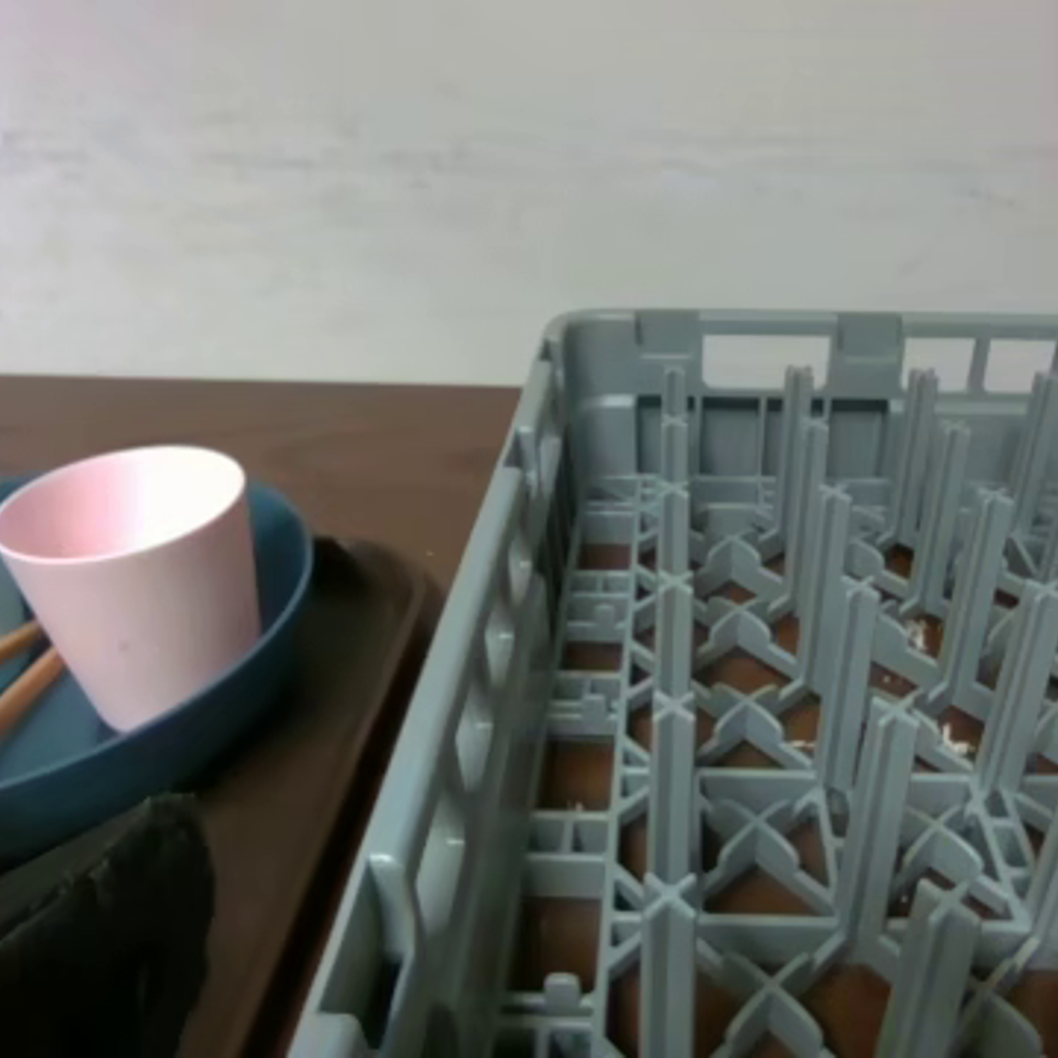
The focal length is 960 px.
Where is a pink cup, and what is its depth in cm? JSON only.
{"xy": [116, 571], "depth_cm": 28.3}
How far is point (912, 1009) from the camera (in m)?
0.234
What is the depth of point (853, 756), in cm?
30.1
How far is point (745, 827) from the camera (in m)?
0.286
